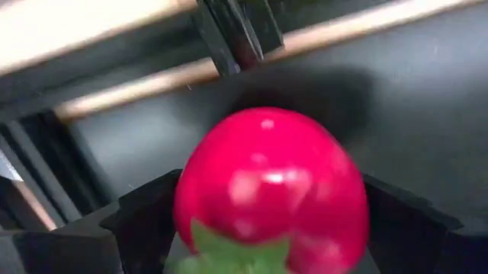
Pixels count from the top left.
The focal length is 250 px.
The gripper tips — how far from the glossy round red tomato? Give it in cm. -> 4.1 centimetres.
